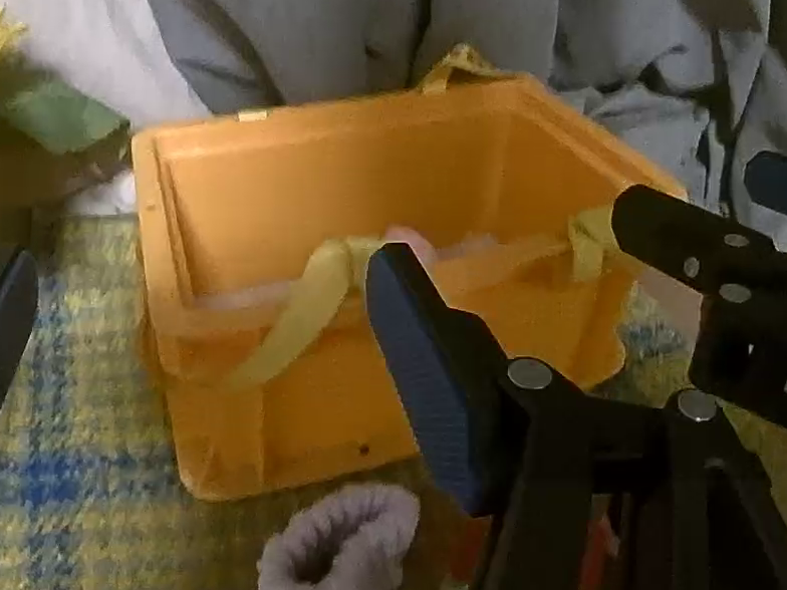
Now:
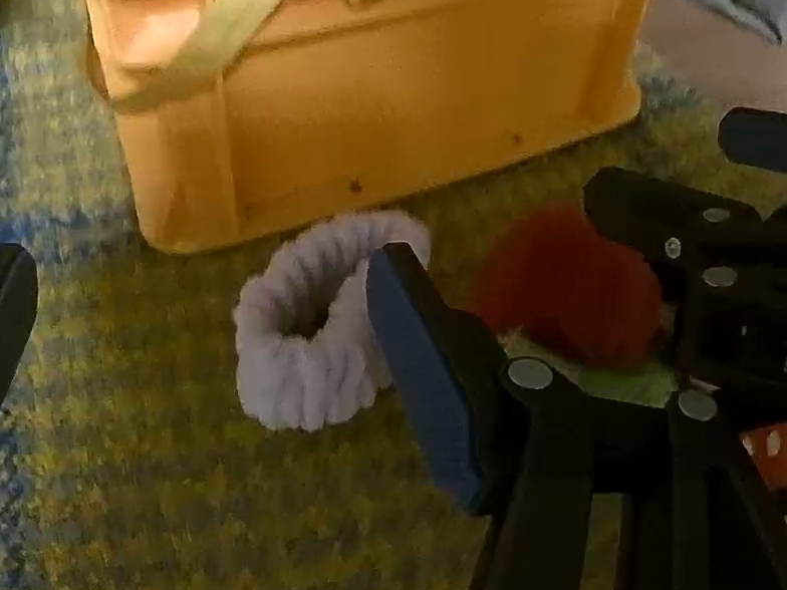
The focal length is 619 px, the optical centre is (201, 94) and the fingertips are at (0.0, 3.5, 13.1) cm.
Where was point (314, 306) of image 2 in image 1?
[321, 558]
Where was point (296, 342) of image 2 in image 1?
[305, 586]
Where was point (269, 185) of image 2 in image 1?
[291, 448]
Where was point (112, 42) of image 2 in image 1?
[176, 364]
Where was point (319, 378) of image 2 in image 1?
out of view
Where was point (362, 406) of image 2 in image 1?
out of view
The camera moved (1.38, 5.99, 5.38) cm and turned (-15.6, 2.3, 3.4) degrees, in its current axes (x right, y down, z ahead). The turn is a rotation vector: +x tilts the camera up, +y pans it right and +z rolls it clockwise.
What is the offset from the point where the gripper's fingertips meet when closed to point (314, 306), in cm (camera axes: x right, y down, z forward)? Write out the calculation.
Same point in image 1: (321, 558)
Lens distortion: too large to triangulate
Estimated depth: about 20.3 cm
Right of the camera: about 3.9 cm
Down from the camera: about 7.3 cm
From the fingertips = (right, down, depth) - fingertips = (3.9, 7.3, 20.3) - (0.0, 3.5, 13.1) = (3.9, 3.8, 7.2) cm
Would closing now pinch that exact spot? no
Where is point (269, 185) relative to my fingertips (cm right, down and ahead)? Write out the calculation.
Same point in image 1: (291, 448)
Lens distortion: too large to triangulate
Estimated depth: about 27.0 cm
Right of the camera = (x - centre x) * depth / focal length = (269 - 201) * 27.0 / 619 = 3.0 cm
Down from the camera = (y - centre y) * depth / focal length = (185 - 94) * 27.0 / 619 = 4.0 cm
From the fingertips = (right, down, depth) - fingertips = (3.0, 4.0, 27.0) - (0.0, 3.5, 13.1) = (3.0, 0.5, 13.9) cm
Would closing now pinch that exact spot? no
